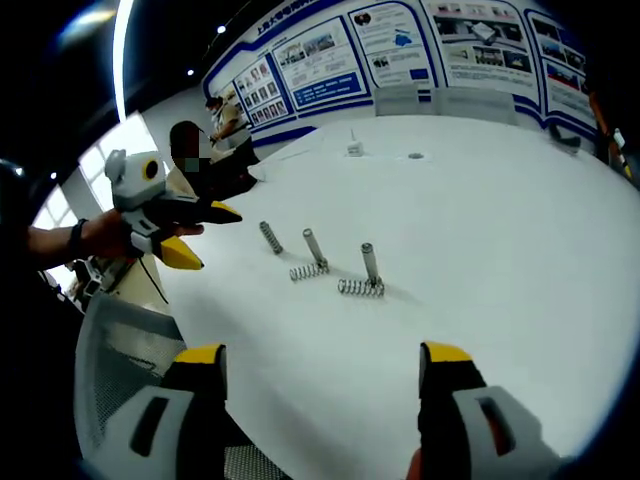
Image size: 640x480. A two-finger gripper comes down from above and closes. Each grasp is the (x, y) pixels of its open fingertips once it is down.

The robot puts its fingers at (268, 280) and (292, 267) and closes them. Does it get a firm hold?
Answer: No

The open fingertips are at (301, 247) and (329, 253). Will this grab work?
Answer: Yes

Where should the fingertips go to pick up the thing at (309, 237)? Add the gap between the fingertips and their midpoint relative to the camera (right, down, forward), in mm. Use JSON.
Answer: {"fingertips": [[298, 249], [334, 250]], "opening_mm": 51, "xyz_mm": [-10, 2, 266]}

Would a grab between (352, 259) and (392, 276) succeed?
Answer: Yes

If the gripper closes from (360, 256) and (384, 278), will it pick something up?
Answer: Yes

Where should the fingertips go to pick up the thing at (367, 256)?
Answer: [[354, 275], [387, 259]]

